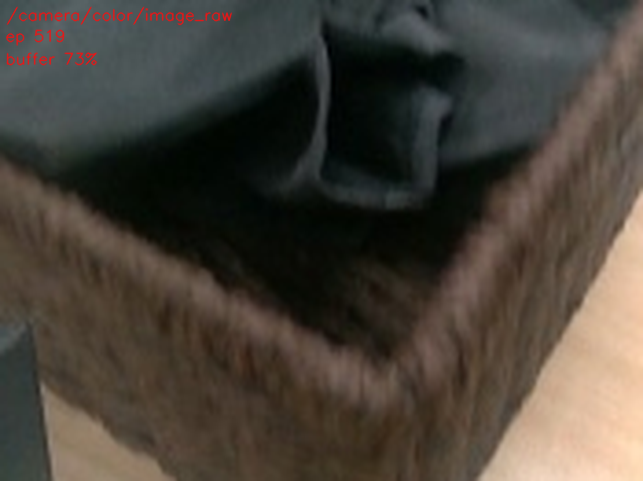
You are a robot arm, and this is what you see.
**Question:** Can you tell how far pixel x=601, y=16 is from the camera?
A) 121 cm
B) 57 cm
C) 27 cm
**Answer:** C) 27 cm

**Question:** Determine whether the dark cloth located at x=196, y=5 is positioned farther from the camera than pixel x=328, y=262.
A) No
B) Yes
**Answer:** A) No

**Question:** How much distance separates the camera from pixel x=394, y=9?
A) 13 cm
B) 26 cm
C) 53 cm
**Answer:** B) 26 cm

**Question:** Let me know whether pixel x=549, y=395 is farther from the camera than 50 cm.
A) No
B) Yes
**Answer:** A) No

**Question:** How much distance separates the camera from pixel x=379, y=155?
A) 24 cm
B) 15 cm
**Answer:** A) 24 cm

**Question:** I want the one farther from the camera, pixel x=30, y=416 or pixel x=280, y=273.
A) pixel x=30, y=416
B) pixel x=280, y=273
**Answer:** B) pixel x=280, y=273

